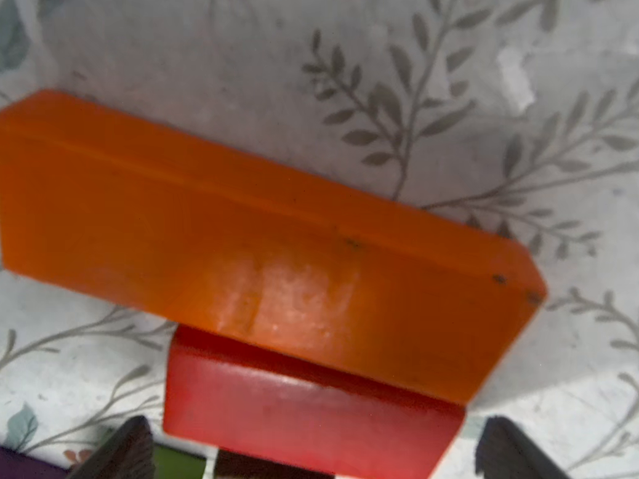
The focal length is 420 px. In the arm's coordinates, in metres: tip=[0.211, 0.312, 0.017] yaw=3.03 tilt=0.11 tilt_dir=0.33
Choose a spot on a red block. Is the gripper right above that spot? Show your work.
Red block: pixel (305, 414)
Where the gripper would land: (326, 438)
Offset right in the picture ≈ -0.004 m
Offset up in the picture ≈ 0.014 m
Picture right, in the arm's axes = (cos(yaw), sin(yaw)) = (cos(3.03), sin(3.03)) = (-0.994, 0.111)
Picture up, in the arm's axes = (-sin(yaw), cos(yaw)) = (-0.111, -0.994)
Move = offset right * picture right + offset up * picture up = -0.004 * (-0.994, 0.111) + 0.014 * (-0.111, -0.994) = (0.002, -0.014) m
Target = tip + move = (0.211, 0.312) + (0.002, -0.014) = (0.213, 0.298) m
Distance to move = sqrt(0.002^2 + (-0.014)^2) = 0.014 m
Lined up (within 0.02 m)? 0.014 < 0.02, so yes
